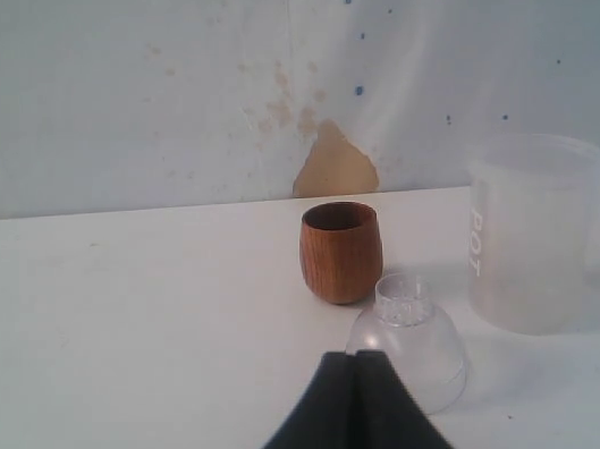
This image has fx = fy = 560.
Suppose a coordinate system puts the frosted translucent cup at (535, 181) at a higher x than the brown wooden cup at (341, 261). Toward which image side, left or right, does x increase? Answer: right
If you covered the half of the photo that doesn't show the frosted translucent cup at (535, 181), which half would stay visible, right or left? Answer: right
